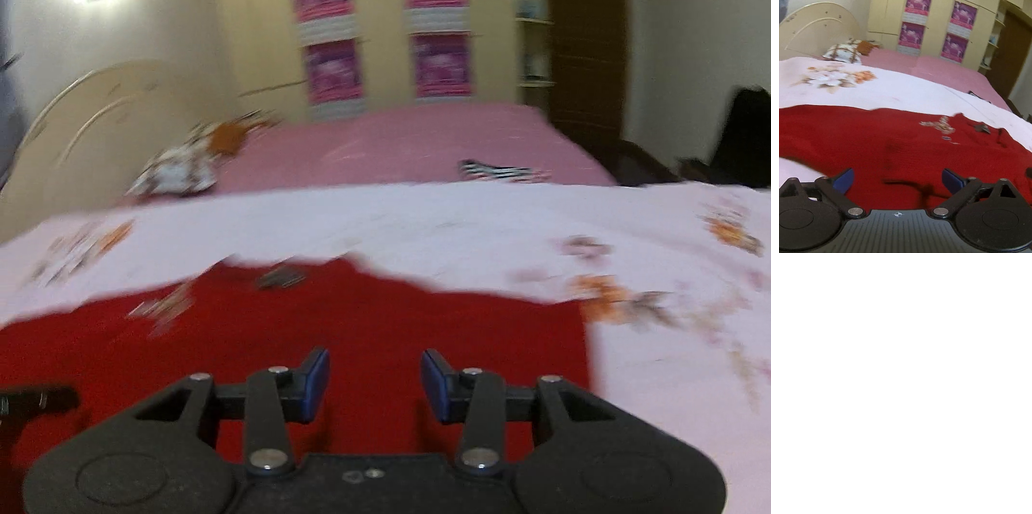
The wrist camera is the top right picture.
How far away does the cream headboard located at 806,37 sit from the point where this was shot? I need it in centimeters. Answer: Its depth is about 88.8cm.
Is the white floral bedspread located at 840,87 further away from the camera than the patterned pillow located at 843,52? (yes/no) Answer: No.
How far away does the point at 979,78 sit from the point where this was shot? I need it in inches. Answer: 59.1in or so.
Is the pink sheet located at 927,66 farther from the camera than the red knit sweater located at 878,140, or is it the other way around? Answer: the pink sheet
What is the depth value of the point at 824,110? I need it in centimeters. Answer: About 23.3cm.
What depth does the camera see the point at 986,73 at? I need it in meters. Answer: About 2.547m from the camera.
